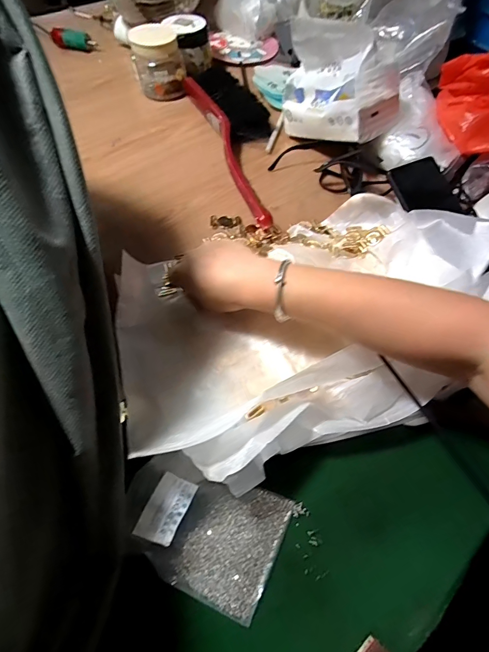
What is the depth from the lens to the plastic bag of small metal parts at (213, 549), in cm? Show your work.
Edges: (128, 489), (278, 554)
Real size across the view ≈ 13.3 cm
Size in the image = √((278 − 128)² + (554 − 489)²) = 163 px
Focal length ≈ 370 px
Depth = focal length × real size ÷ size in the image = 370 × 13.3 ÷ 163 = 30.2 cm
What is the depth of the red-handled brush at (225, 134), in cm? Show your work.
Edges: (190, 76), (271, 228)
Real size across the view ≈ 27.0 cm
Size in the image = √((271 − 190)² + (228 − 76)²) = 172 px
Depth = focal length × real size ÷ size in the image = 370 × 27.0 ÷ 172 = 58.1 cm
